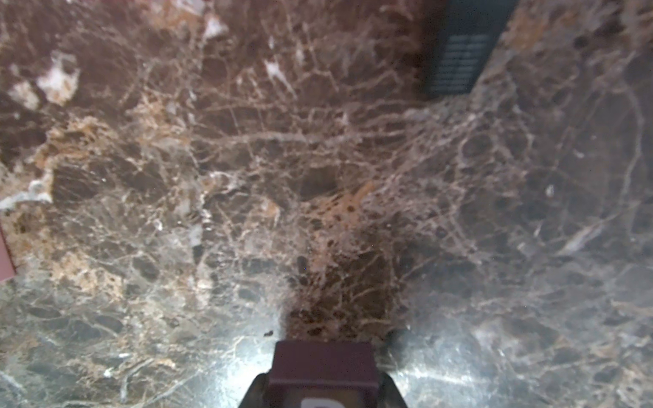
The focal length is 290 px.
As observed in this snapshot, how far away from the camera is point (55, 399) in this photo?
0.119 metres

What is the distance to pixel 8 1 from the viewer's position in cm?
9.5

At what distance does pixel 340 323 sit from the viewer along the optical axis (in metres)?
0.099

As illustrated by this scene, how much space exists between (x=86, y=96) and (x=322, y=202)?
0.282 ft

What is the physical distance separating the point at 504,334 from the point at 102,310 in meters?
0.148

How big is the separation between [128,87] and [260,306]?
0.081m

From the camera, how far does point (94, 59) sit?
9.4 centimetres

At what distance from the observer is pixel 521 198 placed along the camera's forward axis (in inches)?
3.41

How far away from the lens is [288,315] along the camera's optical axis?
10.0 centimetres

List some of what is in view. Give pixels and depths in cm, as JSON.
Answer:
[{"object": "brown marble tabletop", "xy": [313, 186], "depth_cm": 9.3}]

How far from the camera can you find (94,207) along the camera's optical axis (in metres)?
0.102

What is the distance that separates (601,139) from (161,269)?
144 mm

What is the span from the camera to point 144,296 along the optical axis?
10.6 cm

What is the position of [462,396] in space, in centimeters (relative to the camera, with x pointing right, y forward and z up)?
(4.8, 9.7, -6.3)

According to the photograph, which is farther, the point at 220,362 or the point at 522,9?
the point at 220,362

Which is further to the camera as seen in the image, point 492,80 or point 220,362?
point 220,362

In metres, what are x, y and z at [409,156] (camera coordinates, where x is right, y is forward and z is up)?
(0.025, 0.088, 0.013)
